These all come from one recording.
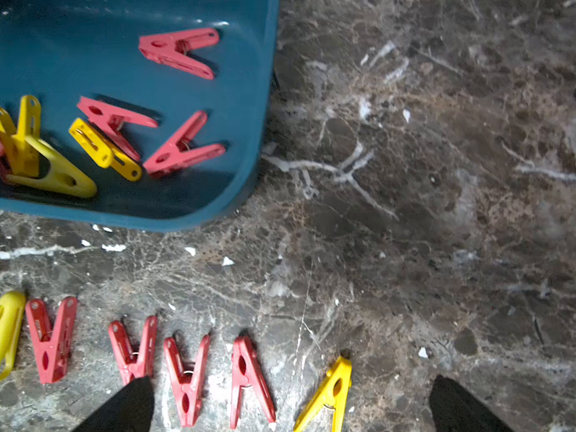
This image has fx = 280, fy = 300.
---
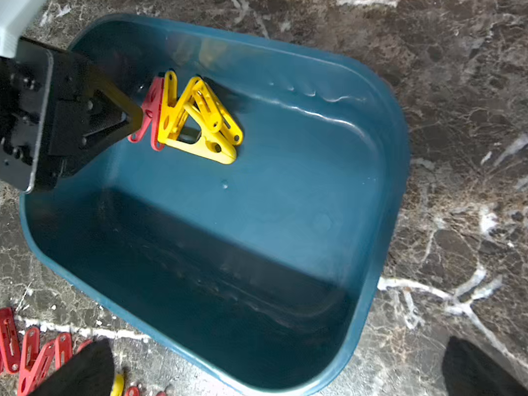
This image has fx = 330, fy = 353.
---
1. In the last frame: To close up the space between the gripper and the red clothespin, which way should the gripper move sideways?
left
